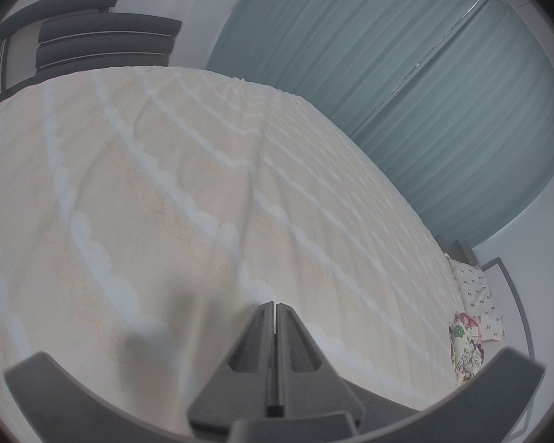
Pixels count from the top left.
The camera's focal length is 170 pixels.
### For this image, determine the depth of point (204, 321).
8.5 cm

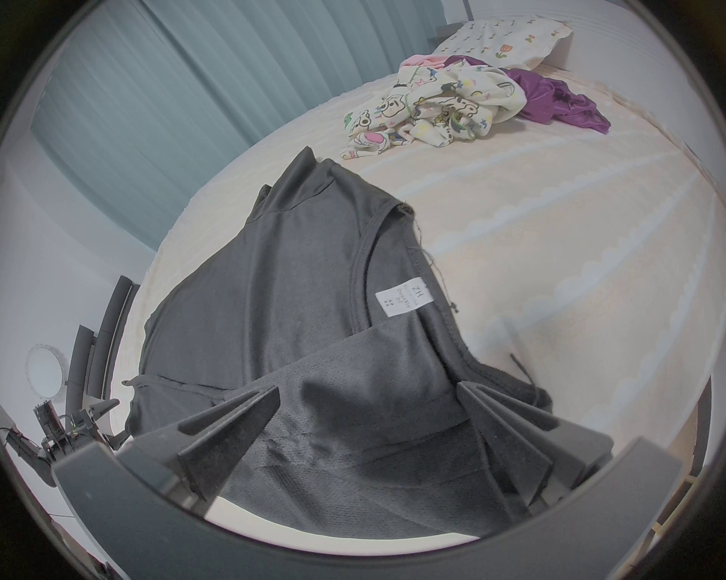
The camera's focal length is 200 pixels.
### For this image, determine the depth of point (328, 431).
9.9 cm

